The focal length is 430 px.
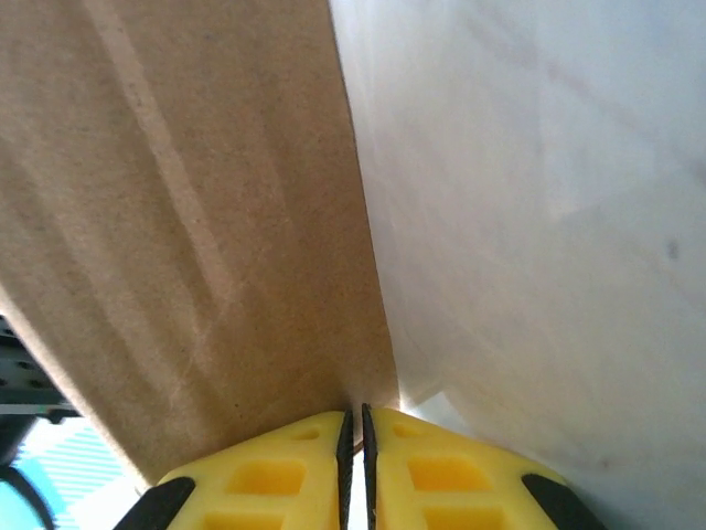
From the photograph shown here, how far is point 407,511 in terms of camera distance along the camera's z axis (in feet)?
0.18

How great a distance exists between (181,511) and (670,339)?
2.32 inches

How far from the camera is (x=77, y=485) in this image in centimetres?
53.7

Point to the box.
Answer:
[164, 221]

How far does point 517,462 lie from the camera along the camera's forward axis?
6.5 centimetres

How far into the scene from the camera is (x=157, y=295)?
0.07m

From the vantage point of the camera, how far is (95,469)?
54.3cm

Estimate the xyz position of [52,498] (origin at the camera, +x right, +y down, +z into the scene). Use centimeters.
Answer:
(-36.5, 28.6, 53.0)

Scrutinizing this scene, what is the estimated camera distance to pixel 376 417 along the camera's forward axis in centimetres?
8.1

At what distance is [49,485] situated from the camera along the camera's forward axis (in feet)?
1.74

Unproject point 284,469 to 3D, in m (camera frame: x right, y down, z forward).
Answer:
(-0.010, 0.033, 0.069)

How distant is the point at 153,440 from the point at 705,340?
75 millimetres

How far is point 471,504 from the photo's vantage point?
0.06 m

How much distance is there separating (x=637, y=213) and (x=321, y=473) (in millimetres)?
52
